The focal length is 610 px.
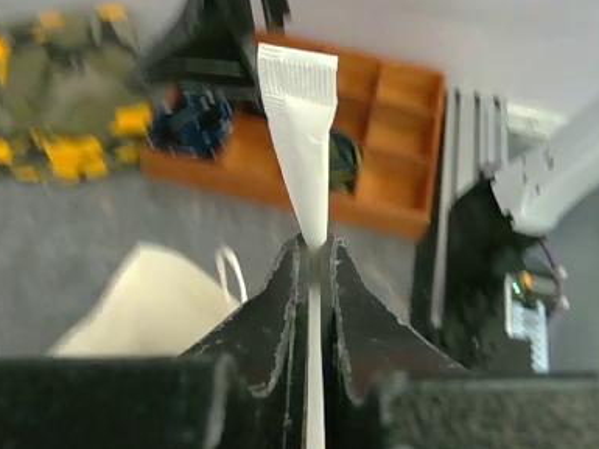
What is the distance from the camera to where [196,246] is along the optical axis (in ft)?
2.33

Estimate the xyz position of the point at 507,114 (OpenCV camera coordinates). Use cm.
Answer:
(30.9, -16.4, 88.2)

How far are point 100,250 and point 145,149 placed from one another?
126 millimetres

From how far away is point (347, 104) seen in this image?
0.82 meters

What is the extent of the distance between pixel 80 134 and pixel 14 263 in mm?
175

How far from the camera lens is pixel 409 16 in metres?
0.81

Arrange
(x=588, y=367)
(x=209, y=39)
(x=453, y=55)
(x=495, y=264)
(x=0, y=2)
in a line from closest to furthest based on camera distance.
(x=209, y=39), (x=495, y=264), (x=588, y=367), (x=453, y=55), (x=0, y=2)

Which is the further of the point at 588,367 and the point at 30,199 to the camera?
the point at 30,199

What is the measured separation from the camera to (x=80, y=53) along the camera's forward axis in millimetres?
809

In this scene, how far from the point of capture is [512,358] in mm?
664

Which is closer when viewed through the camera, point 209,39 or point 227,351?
point 227,351

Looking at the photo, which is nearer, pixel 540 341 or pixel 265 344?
pixel 265 344

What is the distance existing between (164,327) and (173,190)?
39.5 cm

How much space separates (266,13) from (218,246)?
423 millimetres

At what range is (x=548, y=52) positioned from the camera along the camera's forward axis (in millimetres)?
816

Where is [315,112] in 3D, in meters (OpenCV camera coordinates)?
(0.003, -0.023, 0.122)

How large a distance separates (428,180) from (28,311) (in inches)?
18.57

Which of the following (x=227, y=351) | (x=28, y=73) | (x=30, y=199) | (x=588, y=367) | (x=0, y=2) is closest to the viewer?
(x=227, y=351)

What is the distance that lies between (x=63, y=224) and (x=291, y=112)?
64.7 centimetres

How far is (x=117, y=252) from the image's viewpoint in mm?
697

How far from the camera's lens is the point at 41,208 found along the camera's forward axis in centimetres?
71.8

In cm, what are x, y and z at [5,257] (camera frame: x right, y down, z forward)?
(-32.1, 3.5, 68.0)

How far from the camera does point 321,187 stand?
0.437 feet
